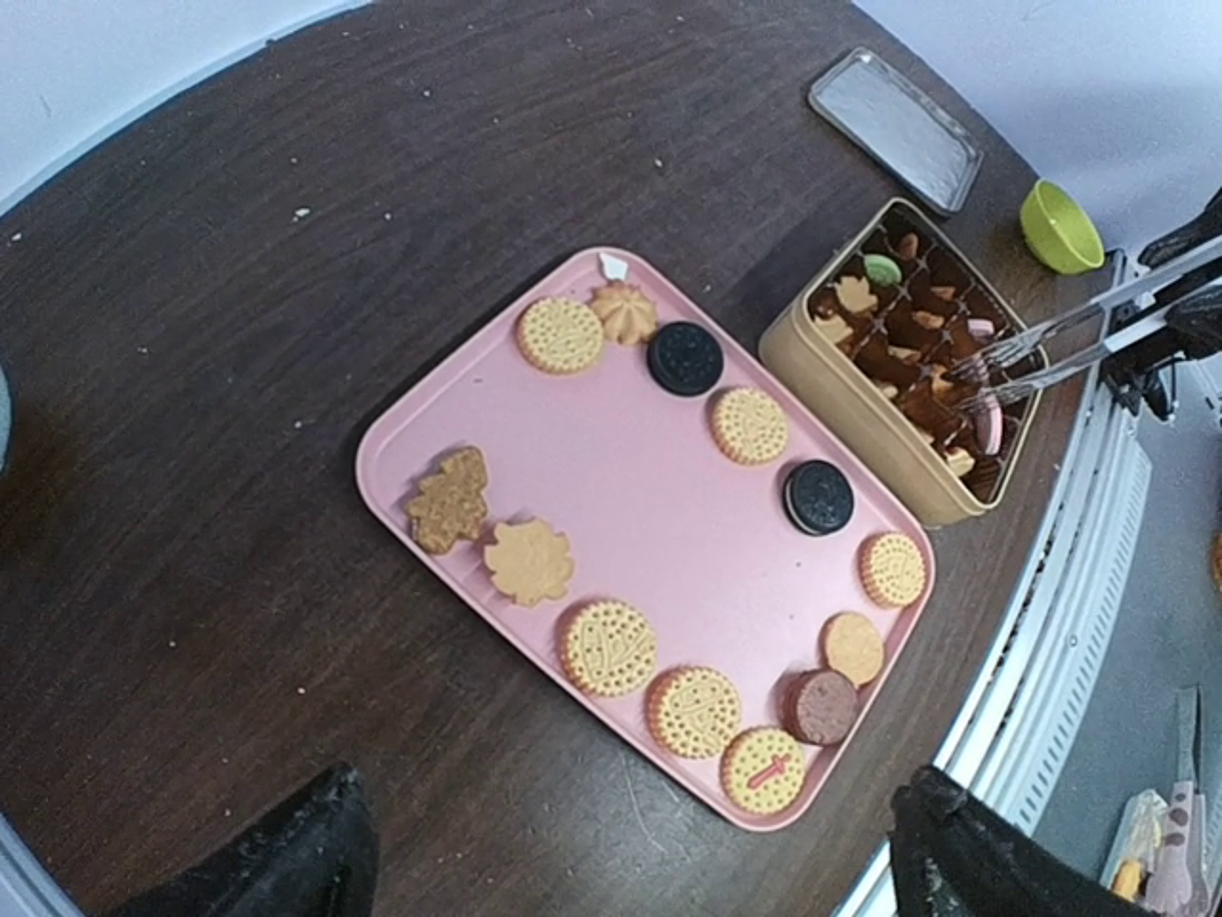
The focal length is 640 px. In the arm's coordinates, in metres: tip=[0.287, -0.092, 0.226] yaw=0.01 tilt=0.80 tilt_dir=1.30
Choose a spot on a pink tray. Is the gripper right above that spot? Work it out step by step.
Pink tray: pixel (680, 533)
Where the gripper would land: (510, 730)
Offset right in the image ~ 0.088 m
Offset up in the image ~ 0.106 m
Image right, in the arm's axes = (cos(yaw), sin(yaw)) = (cos(0.01), sin(0.01)) = (1.000, 0.010)
Image up, in the arm's axes = (-sin(yaw), cos(yaw)) = (-0.010, 1.000)
Move = offset right * image right + offset up * image up = 0.088 * (1.000, 0.010) + 0.106 * (-0.010, 1.000) = (0.087, 0.107) m
Goal = tip + move = (0.287, -0.092) + (0.087, 0.107) = (0.374, 0.015) m
Length of the move = sqrt(0.087**2 + 0.107**2) = 0.138 m
Lined up (within 0.02 m)? 0.138 >= 0.02, so no
